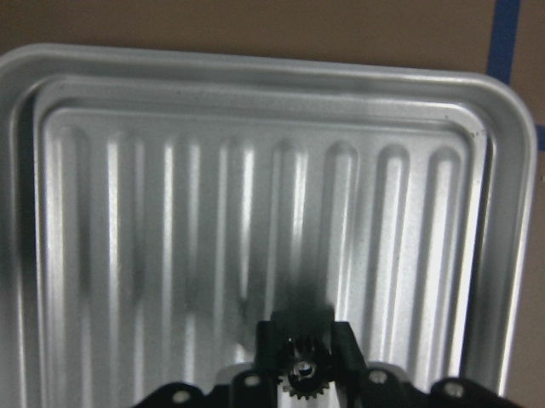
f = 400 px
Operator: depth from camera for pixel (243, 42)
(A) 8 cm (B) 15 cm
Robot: B
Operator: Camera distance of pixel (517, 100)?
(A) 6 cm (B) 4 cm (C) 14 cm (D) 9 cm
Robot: C
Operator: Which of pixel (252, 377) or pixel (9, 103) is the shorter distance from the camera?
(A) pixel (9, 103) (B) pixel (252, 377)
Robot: B
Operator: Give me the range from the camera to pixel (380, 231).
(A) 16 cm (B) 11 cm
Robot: A
